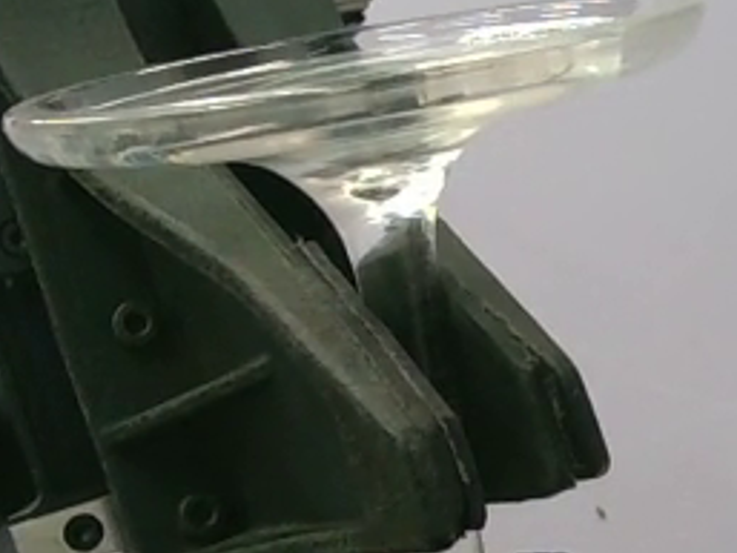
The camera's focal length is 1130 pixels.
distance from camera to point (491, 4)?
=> That's 627 millimeters.
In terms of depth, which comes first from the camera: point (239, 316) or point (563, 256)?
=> I'd say point (239, 316).
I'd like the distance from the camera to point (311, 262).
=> That's 134 millimeters.
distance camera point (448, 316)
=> The depth is 126 millimeters.
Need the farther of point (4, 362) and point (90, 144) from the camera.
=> I'd go with point (4, 362).
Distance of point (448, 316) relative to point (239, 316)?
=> approx 33 millimeters
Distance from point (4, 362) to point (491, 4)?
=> It comes to 483 millimeters.
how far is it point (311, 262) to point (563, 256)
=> roughly 502 millimeters
